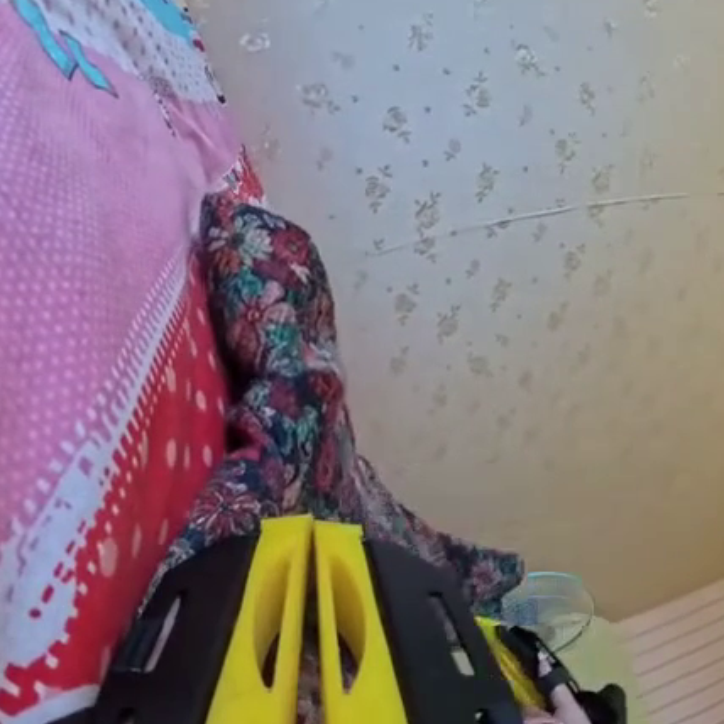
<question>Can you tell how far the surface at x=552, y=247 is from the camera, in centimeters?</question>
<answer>115.9 cm</answer>
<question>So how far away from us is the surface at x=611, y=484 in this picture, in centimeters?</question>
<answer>165.9 cm</answer>
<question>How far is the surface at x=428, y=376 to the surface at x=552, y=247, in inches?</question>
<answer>18.0 in</answer>
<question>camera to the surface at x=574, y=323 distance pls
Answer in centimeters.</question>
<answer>128.1 cm</answer>
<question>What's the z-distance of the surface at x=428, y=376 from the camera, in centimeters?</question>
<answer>128.3 cm</answer>
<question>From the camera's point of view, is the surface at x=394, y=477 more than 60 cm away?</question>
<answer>yes</answer>
